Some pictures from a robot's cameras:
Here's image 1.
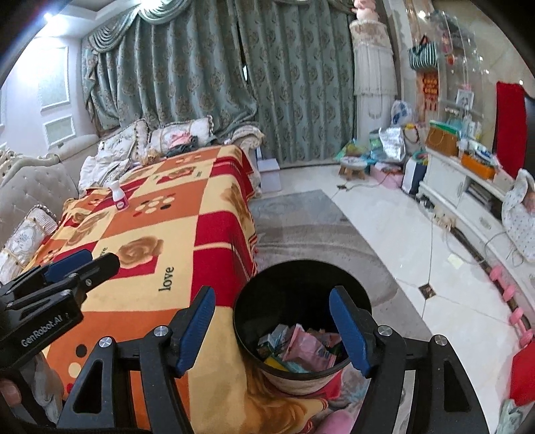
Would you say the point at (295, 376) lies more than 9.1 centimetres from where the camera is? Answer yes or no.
Yes.
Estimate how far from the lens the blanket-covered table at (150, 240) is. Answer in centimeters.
42.1 centimetres.
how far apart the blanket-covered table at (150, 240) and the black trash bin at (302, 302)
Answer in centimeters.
36.0 centimetres.
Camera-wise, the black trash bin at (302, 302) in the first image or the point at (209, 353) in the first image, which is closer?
The point at (209, 353) in the first image.
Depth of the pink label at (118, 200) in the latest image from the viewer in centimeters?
56.3 centimetres.
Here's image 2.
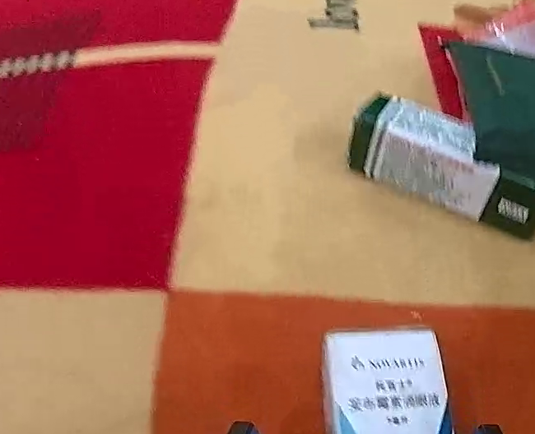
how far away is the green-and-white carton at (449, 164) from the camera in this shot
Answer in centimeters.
16.4 centimetres.
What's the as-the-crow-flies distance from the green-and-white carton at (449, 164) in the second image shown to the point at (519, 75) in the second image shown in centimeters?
6.1 centimetres.
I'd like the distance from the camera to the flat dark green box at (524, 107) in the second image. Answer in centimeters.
16.9 centimetres.
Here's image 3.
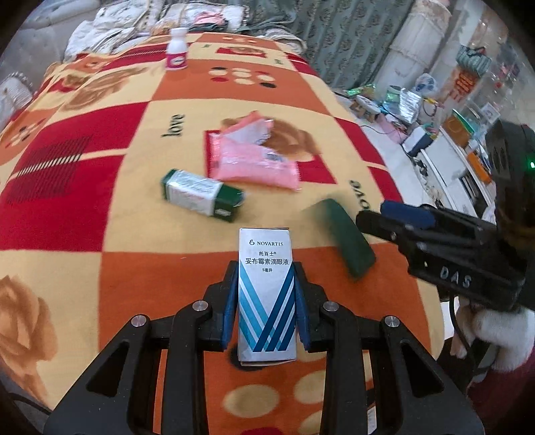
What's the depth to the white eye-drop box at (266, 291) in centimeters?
9.2 centimetres.
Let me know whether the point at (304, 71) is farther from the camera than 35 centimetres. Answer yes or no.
Yes.
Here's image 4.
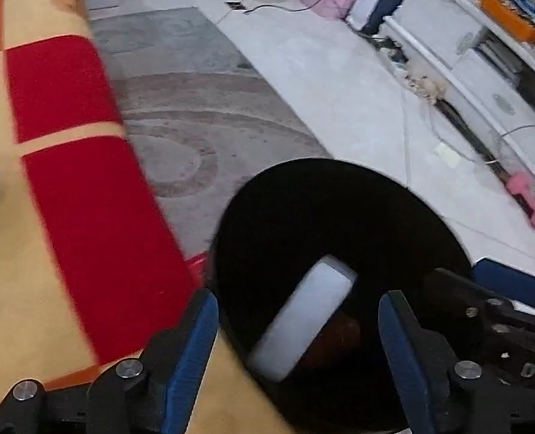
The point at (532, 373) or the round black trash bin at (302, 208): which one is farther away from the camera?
The round black trash bin at (302, 208).
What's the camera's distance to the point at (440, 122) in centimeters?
134.2 centimetres.
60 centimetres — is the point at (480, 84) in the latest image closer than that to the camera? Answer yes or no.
No.
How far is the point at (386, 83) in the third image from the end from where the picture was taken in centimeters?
22.1 centimetres.
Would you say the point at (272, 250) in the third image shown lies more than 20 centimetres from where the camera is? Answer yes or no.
No.
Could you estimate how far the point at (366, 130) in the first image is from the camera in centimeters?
181.7 centimetres.
